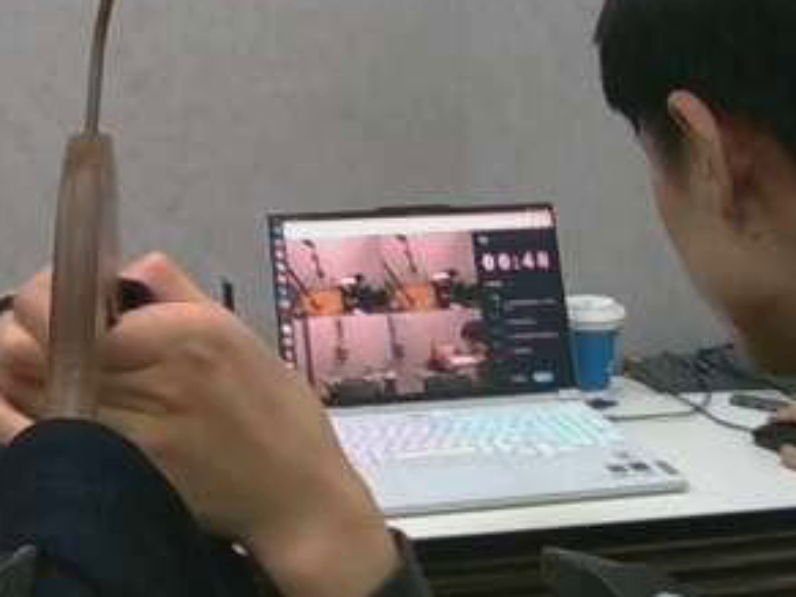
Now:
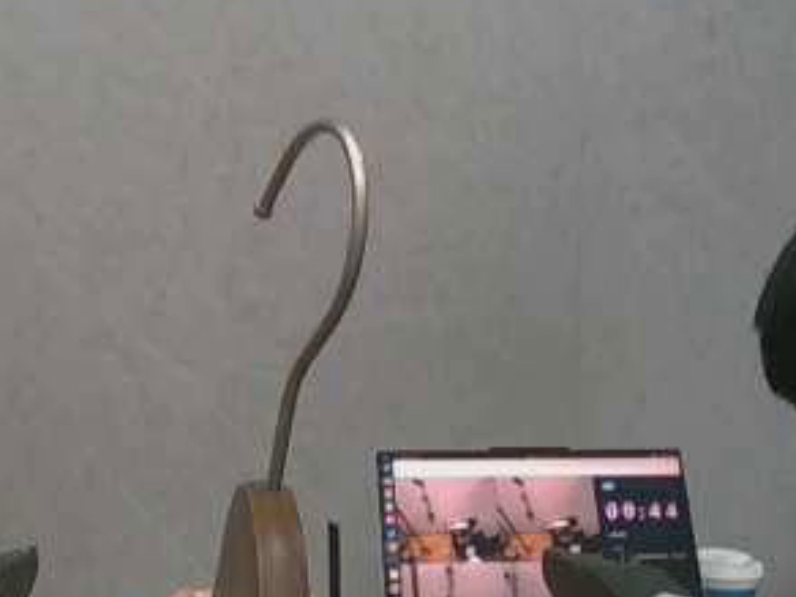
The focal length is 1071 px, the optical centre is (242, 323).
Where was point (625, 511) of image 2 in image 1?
[501, 261]
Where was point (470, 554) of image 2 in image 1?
[357, 308]
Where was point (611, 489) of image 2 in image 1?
[488, 242]
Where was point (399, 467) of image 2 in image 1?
[289, 229]
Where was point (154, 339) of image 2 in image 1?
[45, 115]
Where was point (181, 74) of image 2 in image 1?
out of view
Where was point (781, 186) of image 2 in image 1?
out of view
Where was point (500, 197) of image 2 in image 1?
out of view
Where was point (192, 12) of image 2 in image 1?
out of view
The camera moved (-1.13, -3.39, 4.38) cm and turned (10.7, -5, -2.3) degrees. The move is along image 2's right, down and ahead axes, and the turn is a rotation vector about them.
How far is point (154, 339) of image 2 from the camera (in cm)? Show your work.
Same point in image 1: (45, 115)
Lens distortion: small
With the camera's turn undone = (45, 115) rotated by (-10.7, 5, 2.3) degrees = (148, 313)
Shift in y = 313 − 339 = -26 px
Pixels from centre = 313 − 323 = -10 px
Depth = (focal length × move down − pixels from centre × move ahead) ÷ shift = (1071 × (-3.39) − (-10) × 4.38) ÷ (-26) = (-3630.69 − (-43.8)) ÷ (-26) = -3586.89 ÷ (-26) = 138.0 cm
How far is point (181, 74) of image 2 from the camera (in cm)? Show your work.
Same point in image 1: out of view, so can't triangulate
Estimated depth ≈ 135.6 cm
